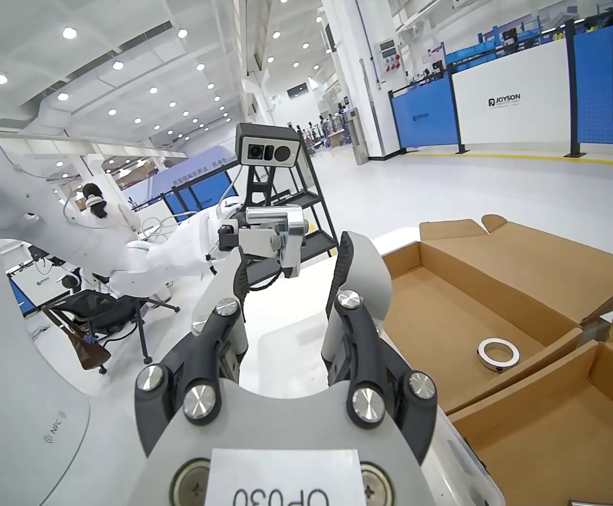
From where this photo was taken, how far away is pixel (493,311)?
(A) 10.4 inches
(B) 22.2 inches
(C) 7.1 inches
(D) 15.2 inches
D
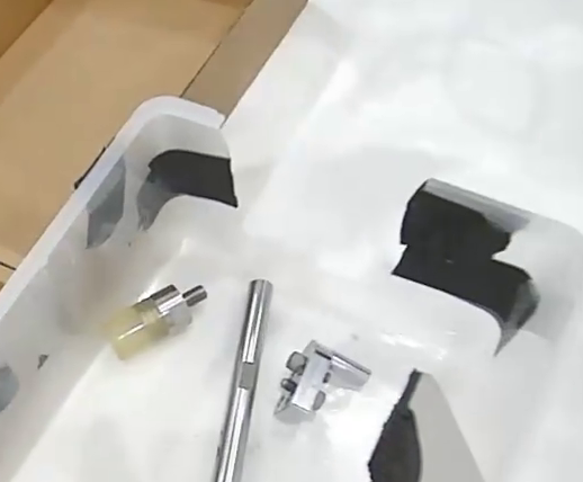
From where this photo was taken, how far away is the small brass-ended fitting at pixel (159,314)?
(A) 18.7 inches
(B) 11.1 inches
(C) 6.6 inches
B
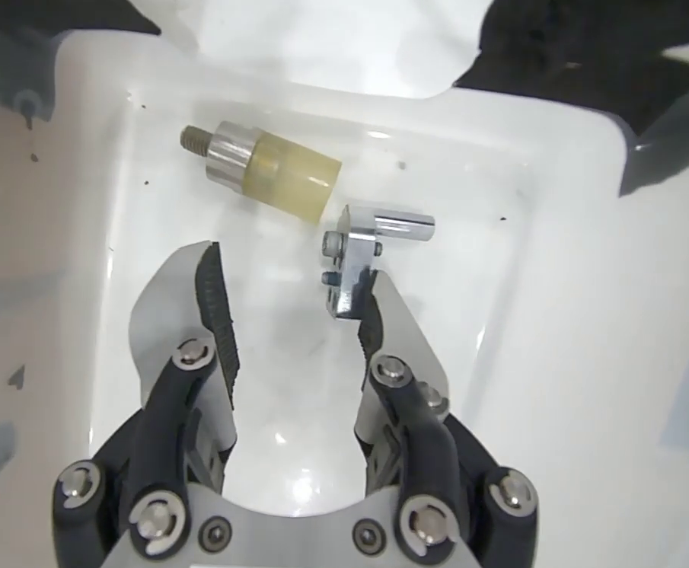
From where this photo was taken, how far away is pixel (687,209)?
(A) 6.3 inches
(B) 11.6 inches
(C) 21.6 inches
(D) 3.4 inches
A
